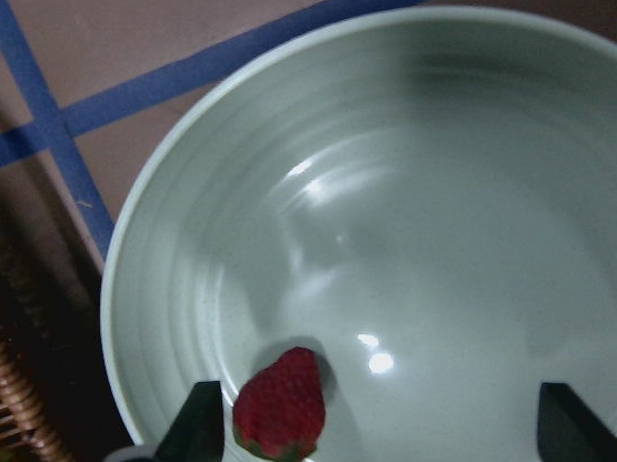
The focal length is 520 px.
Seen from the camera, of the spot at column 49, row 192 and the spot at column 180, row 132 the further one is the spot at column 49, row 192.
The distance from the camera to the spot at column 540, row 363 is 6.9 inches.
The distance between the lens and the spot at column 289, row 387 is 6.5 inches.
The z-distance from the camera to the spot at column 316, row 132 is 6.1 inches.
